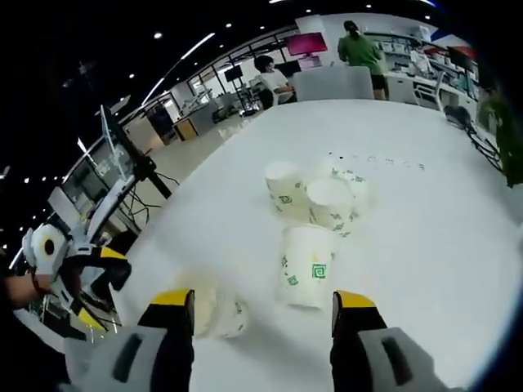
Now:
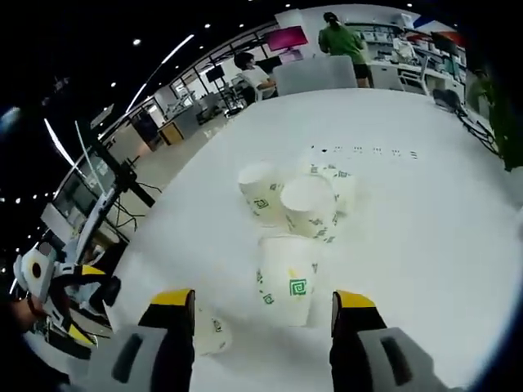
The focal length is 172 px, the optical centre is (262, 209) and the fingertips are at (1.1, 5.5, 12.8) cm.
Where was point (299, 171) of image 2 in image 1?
[320, 174]
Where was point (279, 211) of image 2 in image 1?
[302, 207]
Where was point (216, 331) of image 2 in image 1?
[237, 313]
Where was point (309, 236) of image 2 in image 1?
[329, 228]
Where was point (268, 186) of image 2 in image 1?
[293, 184]
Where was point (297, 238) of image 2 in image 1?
[319, 228]
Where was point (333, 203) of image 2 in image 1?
[351, 203]
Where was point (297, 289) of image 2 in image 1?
[318, 273]
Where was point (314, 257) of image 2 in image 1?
[332, 247]
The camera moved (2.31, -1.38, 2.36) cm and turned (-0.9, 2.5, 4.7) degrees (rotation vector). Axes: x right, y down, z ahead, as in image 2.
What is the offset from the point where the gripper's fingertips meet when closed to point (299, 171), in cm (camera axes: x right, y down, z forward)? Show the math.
Same point in image 1: (320, 174)
Lens distortion: too large to triangulate
Depth by eye: about 22.4 cm
Right of the camera: about 5.0 cm
Down from the camera: about -5.1 cm
Offset = (right, down, depth) - fingertips = (5.0, -5.1, 22.4) - (1.1, 5.5, 12.8) = (3.9, -10.6, 9.6) cm
Between the fingers? no
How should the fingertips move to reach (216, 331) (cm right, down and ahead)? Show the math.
Same point in image 1: (237, 313)
Lens distortion: too large to triangulate
Depth by eye: about 14.3 cm
Right of the camera: about -4.9 cm
Down from the camera: about 12.8 cm
Offset = (right, down, depth) - fingertips = (-4.9, 12.8, 14.3) - (1.1, 5.5, 12.8) = (-6.0, 7.3, 1.5) cm
Between the fingers? no
